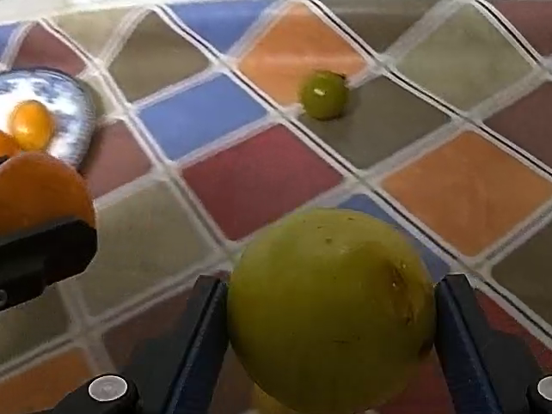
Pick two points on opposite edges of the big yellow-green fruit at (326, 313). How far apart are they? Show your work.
Physical span ≈ 4.5 cm
Opposite edges: (228, 313), (434, 313)
Span in the image = 434 - 228 = 206 px
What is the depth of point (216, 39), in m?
0.358
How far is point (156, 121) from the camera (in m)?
0.324
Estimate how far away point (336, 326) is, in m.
0.102
